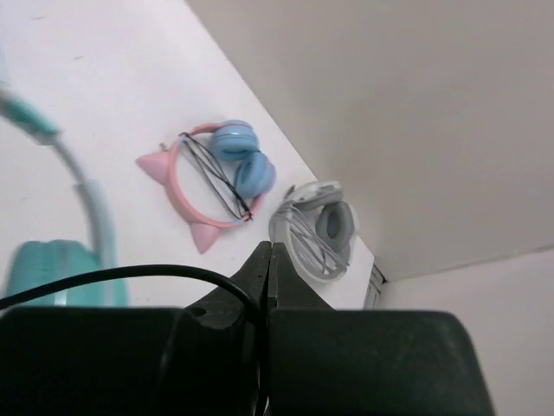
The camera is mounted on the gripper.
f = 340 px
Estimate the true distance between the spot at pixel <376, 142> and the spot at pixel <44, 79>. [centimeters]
Estimated: 58.7 centimeters.
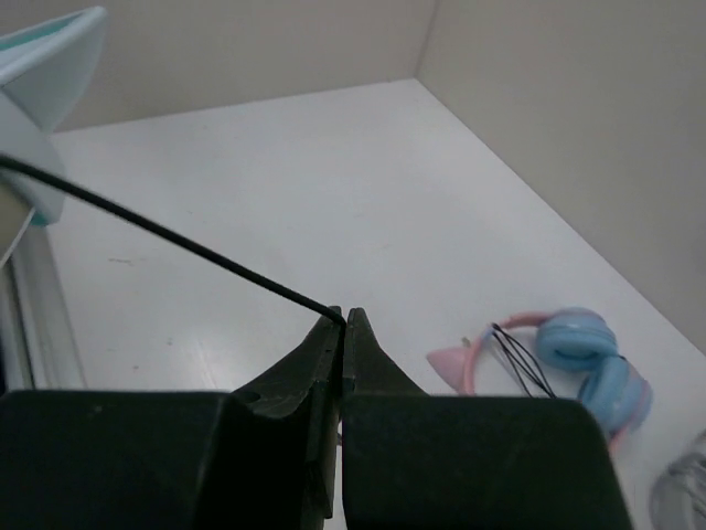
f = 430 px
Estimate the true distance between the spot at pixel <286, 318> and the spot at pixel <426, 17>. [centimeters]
Estimated: 64.4 centimeters.
